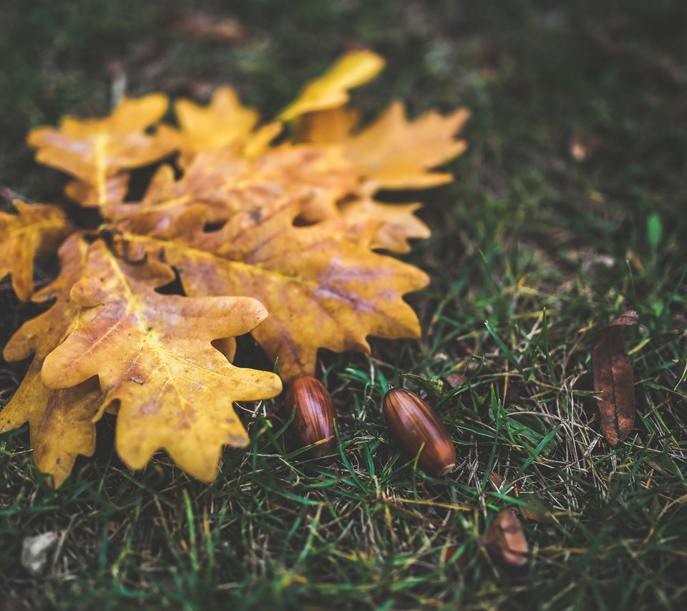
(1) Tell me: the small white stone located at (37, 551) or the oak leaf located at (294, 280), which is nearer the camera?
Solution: The small white stone, it seems.
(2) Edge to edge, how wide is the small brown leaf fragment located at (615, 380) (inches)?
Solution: I'd estimate 0.5 in.
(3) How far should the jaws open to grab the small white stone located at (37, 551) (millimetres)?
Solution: 8 mm or so.
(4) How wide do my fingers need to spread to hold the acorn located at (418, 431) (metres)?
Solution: About 0.014 m, judging by the image.
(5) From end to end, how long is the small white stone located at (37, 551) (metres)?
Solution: Maybe 0.012 m.
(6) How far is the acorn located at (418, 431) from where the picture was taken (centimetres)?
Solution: Roughly 21.7 cm.
